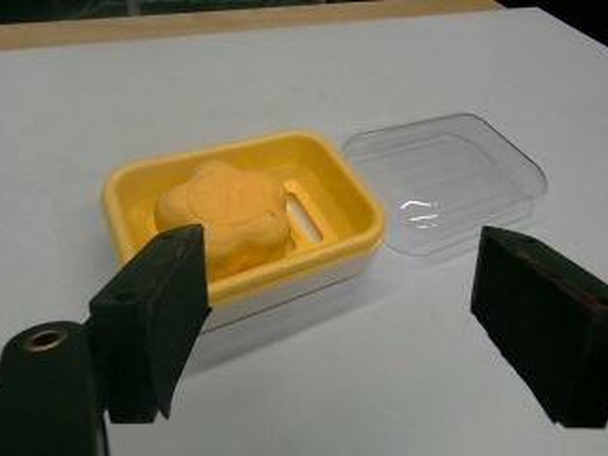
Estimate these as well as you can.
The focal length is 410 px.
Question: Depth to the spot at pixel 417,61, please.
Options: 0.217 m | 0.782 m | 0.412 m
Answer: 0.412 m

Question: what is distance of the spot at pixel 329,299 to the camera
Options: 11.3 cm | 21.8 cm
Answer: 21.8 cm

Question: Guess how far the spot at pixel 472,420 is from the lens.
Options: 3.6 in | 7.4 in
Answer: 7.4 in

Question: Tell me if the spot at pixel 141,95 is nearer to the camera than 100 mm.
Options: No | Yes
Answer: No

